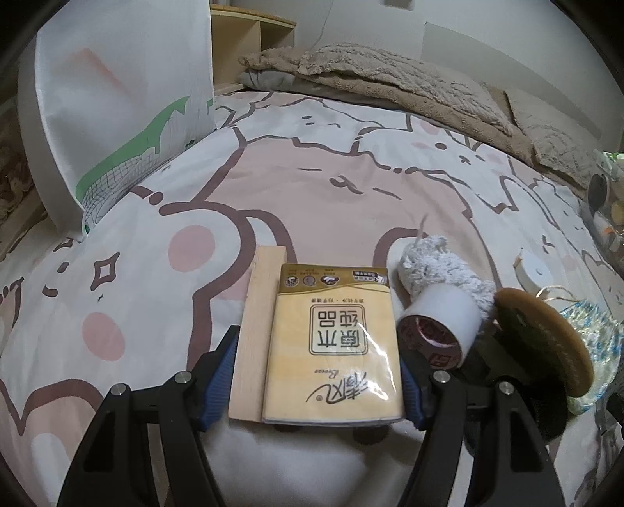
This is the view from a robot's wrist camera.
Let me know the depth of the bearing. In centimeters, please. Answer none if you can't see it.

none

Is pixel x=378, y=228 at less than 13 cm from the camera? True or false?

False.

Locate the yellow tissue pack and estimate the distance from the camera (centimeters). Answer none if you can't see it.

x=335, y=343, 8.9 cm

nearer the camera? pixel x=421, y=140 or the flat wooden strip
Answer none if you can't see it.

The flat wooden strip.

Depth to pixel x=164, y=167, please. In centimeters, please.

~21.5 cm.

